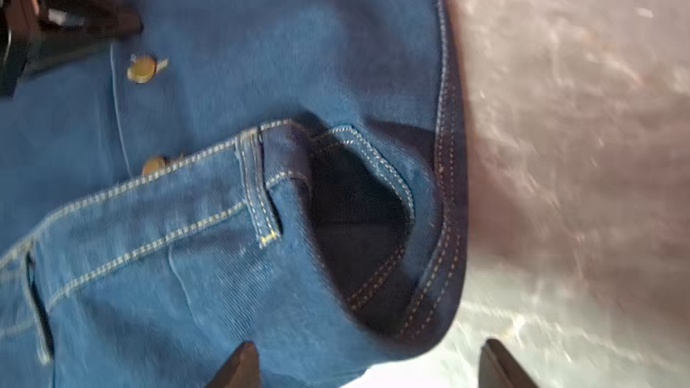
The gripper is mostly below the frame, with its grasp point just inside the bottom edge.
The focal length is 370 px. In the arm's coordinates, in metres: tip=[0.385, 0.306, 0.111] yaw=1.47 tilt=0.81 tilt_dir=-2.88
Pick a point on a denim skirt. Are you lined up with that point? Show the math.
Denim skirt: at (196, 185)
Going straight down, the gripper lands at: (419, 329)
Gap right in the image ≈ -0.107 m
Gap up in the image ≈ 0.060 m
Image right, in the arm's axes = (cos(yaw), sin(yaw)) = (cos(1.47), sin(1.47)) = (0.101, 0.995)
Image up, in the arm's axes = (-sin(yaw), cos(yaw)) = (-0.995, 0.101)
Move = gap right × image right + gap up × image up = -0.107 × (0.101, 0.995) + 0.060 × (-0.995, 0.101) = (-0.071, -0.100) m
New position = tip + move = (0.385, 0.306) + (-0.071, -0.100) = (0.314, 0.206) m
Length of the move = √((-0.071)² + (-0.100)²) = 0.123 m
Lined up (within 0.02 m)? 0.123 ≥ 0.02, so no
